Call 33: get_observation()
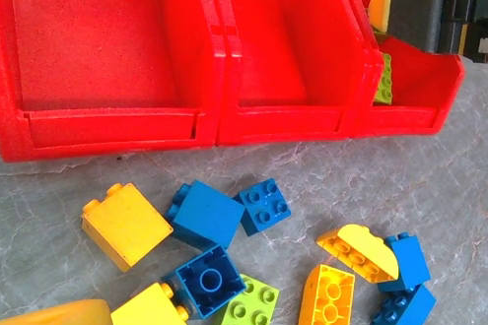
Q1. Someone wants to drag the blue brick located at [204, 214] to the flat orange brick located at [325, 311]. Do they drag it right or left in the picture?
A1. Right.

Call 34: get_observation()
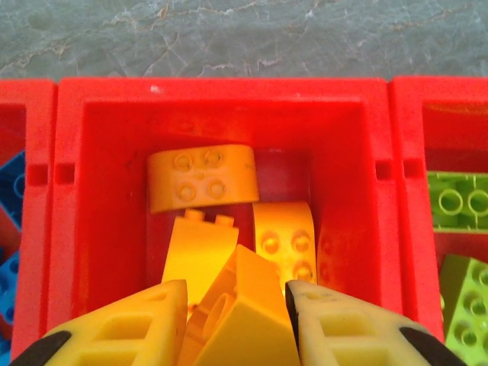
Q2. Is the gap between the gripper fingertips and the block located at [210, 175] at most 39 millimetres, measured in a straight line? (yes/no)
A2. No.

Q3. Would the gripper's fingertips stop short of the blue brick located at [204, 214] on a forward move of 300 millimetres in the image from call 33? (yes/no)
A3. No.

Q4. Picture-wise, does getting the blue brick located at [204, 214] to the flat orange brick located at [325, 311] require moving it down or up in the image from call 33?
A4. Down.

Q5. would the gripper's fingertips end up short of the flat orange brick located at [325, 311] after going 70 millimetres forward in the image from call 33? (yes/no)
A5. Yes.

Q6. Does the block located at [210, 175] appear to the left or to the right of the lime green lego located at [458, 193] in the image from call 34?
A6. Left.

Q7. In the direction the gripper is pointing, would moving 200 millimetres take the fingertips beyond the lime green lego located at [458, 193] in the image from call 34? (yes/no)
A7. Yes.

